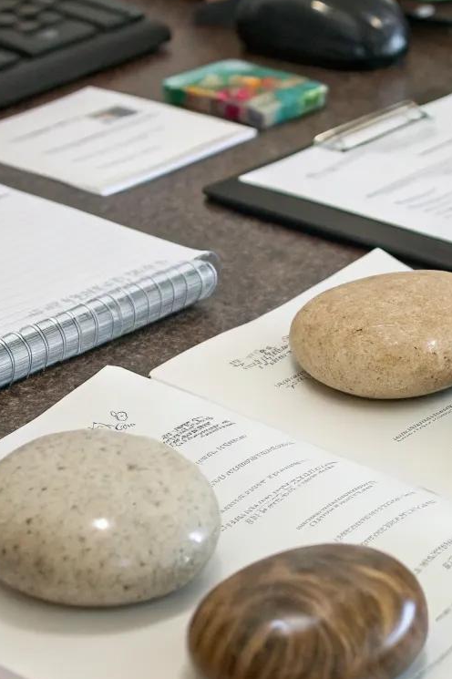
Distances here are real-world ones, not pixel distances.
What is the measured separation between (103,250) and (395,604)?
1.07 feet

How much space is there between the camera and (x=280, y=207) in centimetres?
80

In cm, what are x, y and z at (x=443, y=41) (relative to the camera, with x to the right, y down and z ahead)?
(15, -21, 108)

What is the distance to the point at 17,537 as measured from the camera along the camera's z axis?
49 cm

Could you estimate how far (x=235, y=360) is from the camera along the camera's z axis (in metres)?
0.66

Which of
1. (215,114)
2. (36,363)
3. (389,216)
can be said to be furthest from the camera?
(215,114)

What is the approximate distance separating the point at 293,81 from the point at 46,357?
367mm

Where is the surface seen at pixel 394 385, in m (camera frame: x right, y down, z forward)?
(0.07, 0.02, 0.61)

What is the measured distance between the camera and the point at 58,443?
534 millimetres

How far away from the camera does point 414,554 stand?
0.52m

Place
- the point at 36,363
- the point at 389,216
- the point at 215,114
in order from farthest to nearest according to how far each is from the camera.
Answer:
the point at 215,114
the point at 389,216
the point at 36,363

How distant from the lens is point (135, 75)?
1023 mm

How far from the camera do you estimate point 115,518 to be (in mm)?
496

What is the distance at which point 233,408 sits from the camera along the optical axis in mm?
620

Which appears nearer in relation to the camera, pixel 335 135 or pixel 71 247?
pixel 71 247

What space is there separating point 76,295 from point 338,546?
24 cm

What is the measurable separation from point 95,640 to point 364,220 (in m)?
0.35

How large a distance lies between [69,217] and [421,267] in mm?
183

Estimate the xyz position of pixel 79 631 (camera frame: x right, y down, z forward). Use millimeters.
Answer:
(-45, 90, 489)

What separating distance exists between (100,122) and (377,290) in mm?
332

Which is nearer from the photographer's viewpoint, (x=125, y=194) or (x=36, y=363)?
(x=36, y=363)

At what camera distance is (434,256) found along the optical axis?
74cm

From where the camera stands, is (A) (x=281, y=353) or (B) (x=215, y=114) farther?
(B) (x=215, y=114)
